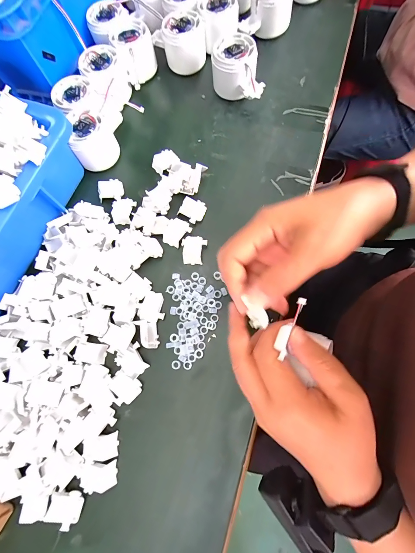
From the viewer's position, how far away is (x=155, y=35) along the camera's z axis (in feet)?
1.260

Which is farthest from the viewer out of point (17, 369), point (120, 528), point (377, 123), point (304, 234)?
point (377, 123)

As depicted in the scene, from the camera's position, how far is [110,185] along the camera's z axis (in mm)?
335

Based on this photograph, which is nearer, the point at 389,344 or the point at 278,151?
the point at 389,344

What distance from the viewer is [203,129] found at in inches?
14.23

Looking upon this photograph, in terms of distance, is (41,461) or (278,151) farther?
(278,151)

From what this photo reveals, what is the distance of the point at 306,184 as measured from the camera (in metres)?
0.321

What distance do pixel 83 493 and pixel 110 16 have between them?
0.588 meters

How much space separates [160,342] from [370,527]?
0.720ft

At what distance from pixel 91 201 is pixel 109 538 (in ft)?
1.182

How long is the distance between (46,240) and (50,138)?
0.378 ft

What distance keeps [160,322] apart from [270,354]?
13.5cm

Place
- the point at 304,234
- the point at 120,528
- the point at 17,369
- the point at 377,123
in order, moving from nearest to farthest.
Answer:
the point at 304,234
the point at 120,528
the point at 17,369
the point at 377,123

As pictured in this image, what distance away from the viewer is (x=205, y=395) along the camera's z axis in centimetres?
26.4

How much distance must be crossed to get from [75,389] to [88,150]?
27.6 cm

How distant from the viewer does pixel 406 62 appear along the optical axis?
0.515m

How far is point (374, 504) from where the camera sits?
18.4 cm

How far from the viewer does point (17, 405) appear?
0.247 meters

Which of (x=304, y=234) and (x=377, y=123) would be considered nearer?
(x=304, y=234)

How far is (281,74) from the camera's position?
1.250 ft

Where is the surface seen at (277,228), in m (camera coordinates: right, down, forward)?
(0.053, -0.036, 0.195)

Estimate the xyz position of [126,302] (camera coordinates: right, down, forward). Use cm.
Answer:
(-9.0, 3.0, 29.1)

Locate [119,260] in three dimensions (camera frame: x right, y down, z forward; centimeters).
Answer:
(-10.2, -1.8, 30.0)
